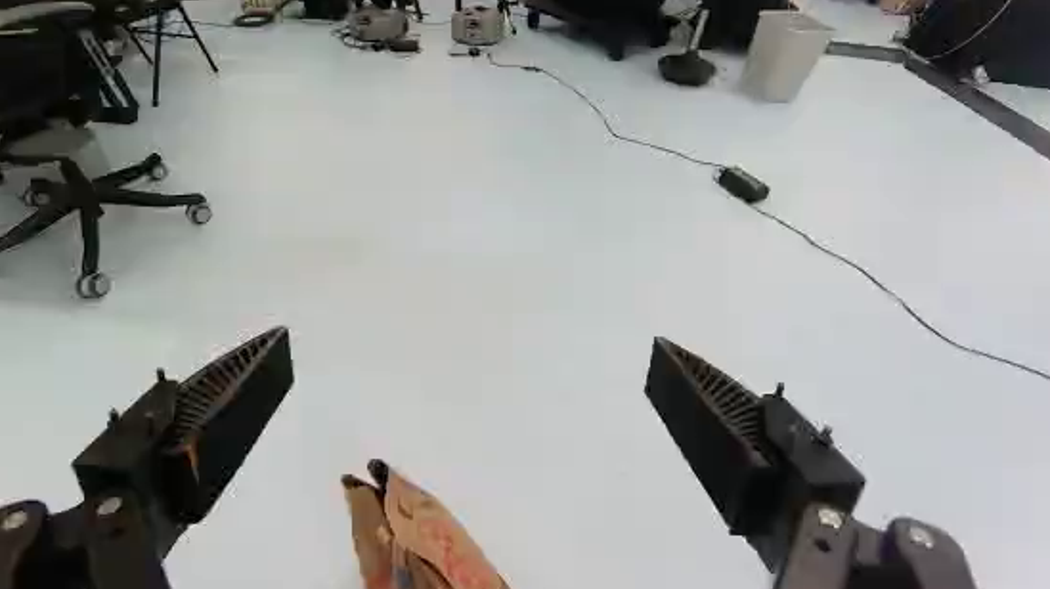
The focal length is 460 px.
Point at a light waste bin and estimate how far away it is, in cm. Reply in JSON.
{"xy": [788, 41], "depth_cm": 227.6}
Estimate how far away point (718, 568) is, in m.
0.837
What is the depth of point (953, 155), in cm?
208.3
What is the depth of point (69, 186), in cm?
138.0
